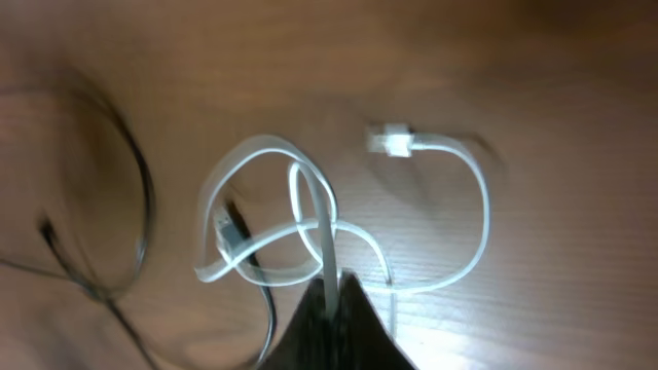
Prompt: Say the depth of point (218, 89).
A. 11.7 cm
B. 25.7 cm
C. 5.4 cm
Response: B

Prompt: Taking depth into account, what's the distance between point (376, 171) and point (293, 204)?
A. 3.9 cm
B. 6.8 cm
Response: B

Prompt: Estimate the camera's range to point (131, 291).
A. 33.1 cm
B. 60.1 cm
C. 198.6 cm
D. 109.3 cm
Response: A

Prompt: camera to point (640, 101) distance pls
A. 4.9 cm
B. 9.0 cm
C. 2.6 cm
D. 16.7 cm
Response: D

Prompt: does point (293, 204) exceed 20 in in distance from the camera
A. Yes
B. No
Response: B

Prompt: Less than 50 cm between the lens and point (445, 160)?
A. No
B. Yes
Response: B

